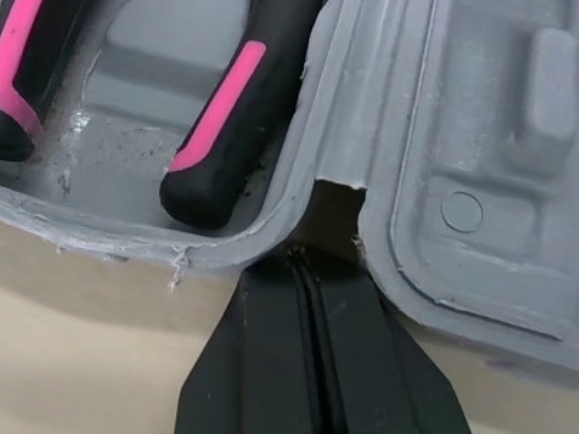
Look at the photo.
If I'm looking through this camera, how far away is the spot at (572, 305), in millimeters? 83 millimeters
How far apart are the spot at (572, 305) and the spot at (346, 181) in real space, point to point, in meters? 0.037 meters
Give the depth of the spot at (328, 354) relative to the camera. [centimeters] 6.8 centimeters
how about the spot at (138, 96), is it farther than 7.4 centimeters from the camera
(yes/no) Yes
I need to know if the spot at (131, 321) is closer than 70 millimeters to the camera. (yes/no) No
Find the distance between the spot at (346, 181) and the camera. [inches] 3.4 inches
